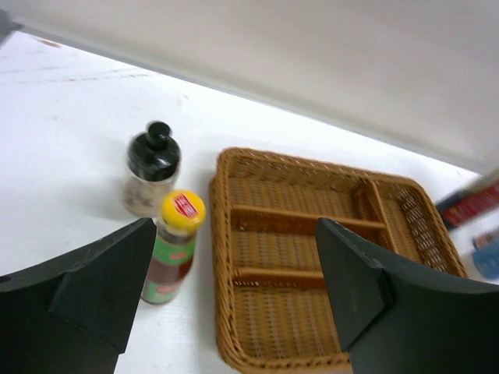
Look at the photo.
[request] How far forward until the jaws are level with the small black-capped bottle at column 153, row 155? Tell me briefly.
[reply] Approximately 6.1 in.
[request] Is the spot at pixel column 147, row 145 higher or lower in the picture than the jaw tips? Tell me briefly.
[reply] In the picture, the spot at pixel column 147, row 145 appears higher than the jaw tips.
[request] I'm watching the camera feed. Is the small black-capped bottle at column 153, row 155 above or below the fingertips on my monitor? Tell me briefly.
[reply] In the frame, the small black-capped bottle at column 153, row 155 is above the fingertips.
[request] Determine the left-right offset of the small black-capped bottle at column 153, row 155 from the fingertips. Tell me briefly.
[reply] For the small black-capped bottle at column 153, row 155: 3.6 in to the left.
